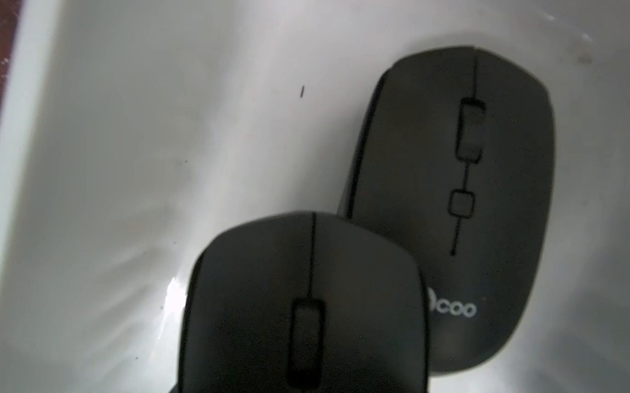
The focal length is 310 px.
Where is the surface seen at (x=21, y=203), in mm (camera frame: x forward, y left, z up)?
(57, 57, -1)

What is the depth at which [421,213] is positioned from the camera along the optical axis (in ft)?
0.296

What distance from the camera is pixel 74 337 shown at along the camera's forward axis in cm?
8.3

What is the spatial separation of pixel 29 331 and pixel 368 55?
121 mm

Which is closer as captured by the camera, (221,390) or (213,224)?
(221,390)

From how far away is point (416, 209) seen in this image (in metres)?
0.090

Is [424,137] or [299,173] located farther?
[299,173]

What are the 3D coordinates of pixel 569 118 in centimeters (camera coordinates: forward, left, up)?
(11.1, -8.4, 2.4)

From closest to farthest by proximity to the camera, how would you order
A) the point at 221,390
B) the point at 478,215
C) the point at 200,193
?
the point at 221,390 < the point at 478,215 < the point at 200,193

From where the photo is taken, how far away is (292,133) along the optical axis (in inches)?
4.46

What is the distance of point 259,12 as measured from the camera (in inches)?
4.12

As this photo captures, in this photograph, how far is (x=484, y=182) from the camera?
0.300 ft

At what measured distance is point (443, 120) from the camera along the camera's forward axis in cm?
9.2

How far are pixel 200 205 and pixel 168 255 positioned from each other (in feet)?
0.070

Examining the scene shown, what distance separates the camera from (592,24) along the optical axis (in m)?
0.099

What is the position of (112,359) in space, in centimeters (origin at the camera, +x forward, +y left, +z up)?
(10.7, 7.5, -5.6)

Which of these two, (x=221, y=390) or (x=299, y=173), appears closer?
(x=221, y=390)

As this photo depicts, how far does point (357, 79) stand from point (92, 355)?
4.87 inches

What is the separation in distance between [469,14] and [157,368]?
0.168 m

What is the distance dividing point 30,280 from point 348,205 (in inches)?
3.13

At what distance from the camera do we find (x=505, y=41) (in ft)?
0.353

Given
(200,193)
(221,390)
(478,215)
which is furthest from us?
(200,193)
